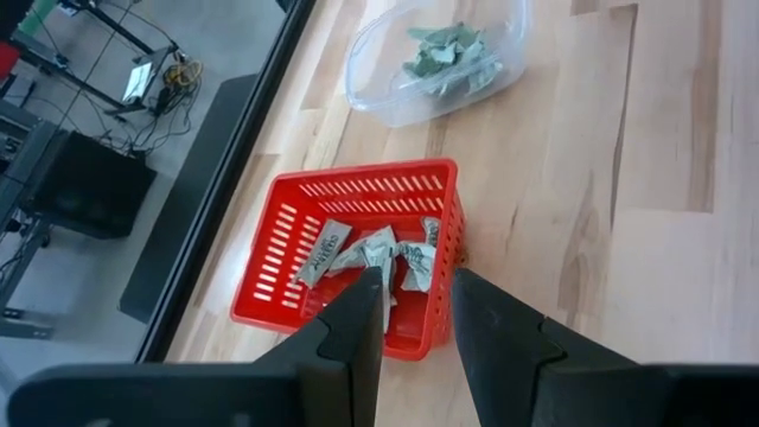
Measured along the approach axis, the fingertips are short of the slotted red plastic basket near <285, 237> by 17.6 cm.
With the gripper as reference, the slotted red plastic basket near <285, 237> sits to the left.
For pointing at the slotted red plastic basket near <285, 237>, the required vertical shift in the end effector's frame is down.
